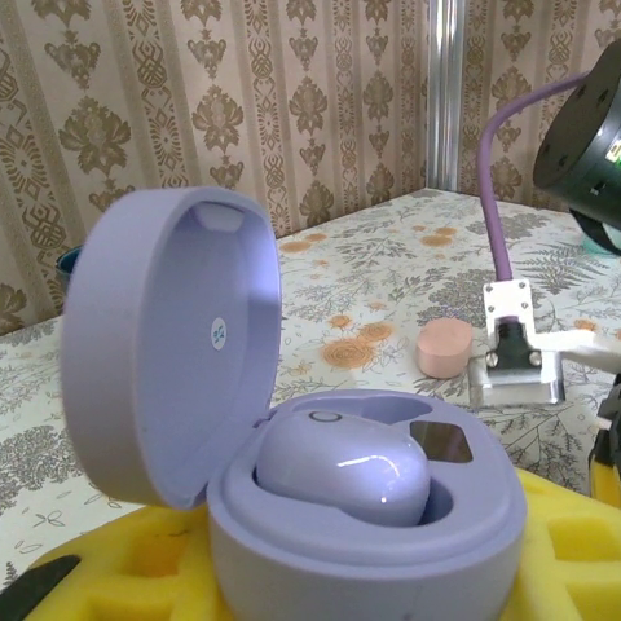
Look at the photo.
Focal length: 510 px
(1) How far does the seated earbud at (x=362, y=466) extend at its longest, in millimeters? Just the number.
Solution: 20
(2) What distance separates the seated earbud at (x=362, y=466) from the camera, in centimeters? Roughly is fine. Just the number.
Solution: 6
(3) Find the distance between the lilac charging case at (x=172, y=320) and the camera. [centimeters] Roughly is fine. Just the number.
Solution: 7
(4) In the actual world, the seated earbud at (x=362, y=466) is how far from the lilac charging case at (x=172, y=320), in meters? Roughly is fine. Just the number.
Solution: 0.03
